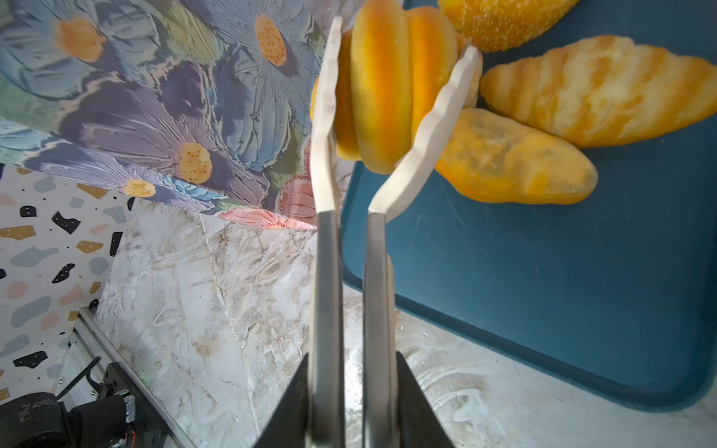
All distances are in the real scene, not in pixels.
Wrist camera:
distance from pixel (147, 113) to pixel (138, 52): 30 mm.
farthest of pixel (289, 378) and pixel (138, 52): Pixel (289, 378).
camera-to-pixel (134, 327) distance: 449 mm.
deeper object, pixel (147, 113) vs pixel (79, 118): Pixel (147, 113).
